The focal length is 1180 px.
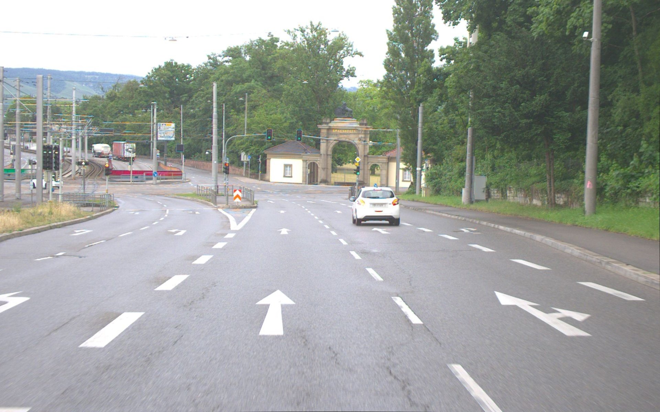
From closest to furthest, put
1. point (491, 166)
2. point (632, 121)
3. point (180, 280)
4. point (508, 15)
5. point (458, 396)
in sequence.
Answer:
point (458, 396) → point (180, 280) → point (632, 121) → point (508, 15) → point (491, 166)

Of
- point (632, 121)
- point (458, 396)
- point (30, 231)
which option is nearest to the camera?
point (458, 396)

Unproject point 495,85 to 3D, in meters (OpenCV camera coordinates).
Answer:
(7.38, -5.10, 51.96)

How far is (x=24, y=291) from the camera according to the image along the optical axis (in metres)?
17.5

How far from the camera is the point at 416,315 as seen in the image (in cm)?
1441

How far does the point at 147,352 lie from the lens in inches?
432

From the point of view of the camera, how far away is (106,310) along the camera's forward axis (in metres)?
14.8

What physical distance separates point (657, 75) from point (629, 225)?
1533cm

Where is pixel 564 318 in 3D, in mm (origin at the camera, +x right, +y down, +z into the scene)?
(2860, 1404, 14216)

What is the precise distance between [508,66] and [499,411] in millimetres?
42566

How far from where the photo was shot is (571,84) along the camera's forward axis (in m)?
49.7

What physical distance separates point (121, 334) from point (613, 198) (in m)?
35.2

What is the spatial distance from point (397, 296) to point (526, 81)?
1360 inches

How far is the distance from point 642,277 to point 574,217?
2343cm

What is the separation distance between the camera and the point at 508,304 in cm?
1575

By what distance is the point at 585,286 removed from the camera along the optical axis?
19.1 metres

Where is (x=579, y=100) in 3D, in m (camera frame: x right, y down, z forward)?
(10.54, -4.25, 49.44)

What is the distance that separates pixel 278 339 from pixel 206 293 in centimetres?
510

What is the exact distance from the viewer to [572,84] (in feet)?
163

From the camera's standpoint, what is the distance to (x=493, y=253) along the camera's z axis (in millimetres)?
28074

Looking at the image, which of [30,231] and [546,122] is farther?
[546,122]

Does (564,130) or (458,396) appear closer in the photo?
(458,396)

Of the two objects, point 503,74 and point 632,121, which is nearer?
point 632,121
